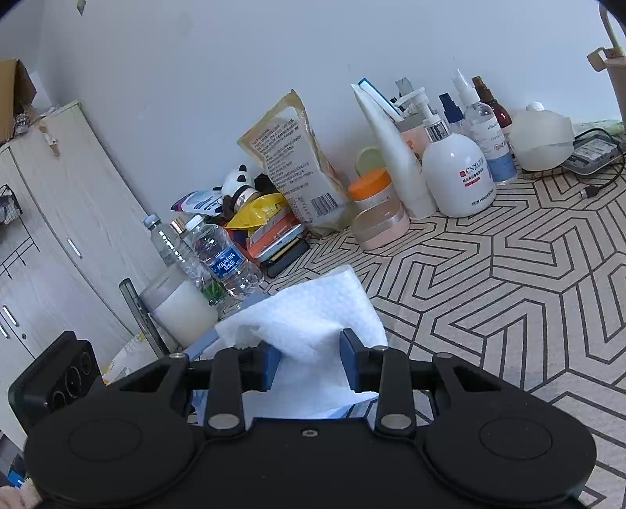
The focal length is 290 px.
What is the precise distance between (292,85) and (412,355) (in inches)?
19.91

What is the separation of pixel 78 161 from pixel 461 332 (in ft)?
4.359

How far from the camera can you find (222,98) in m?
0.561

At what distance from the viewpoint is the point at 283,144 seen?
0.422m

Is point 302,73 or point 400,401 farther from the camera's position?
point 302,73

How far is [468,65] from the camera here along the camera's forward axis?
0.954 feet

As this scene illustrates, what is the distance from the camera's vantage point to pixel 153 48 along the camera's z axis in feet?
1.773

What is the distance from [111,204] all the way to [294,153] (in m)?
0.938

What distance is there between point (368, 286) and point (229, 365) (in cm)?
22.7

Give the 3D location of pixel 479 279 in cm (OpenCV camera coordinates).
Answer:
(13.4, 0.5, 20.4)

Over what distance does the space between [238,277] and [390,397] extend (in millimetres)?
426

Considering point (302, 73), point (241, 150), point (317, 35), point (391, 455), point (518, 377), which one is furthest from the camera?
point (241, 150)

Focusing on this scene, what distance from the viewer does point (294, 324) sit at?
13.0 cm

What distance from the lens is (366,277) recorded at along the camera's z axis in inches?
12.28

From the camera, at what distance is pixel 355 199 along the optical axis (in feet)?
1.347

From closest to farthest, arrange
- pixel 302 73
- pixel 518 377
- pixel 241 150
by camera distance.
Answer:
pixel 518 377
pixel 302 73
pixel 241 150

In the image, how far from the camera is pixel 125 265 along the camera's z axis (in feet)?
3.167

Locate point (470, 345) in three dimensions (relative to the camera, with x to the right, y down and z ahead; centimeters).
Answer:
(10.5, 4.7, 16.5)

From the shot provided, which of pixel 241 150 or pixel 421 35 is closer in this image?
pixel 421 35

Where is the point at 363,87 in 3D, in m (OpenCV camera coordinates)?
(0.065, -0.223, 0.297)

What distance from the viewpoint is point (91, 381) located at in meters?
0.163

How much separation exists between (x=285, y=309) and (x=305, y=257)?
33.8 centimetres

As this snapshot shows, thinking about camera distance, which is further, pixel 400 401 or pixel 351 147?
pixel 351 147
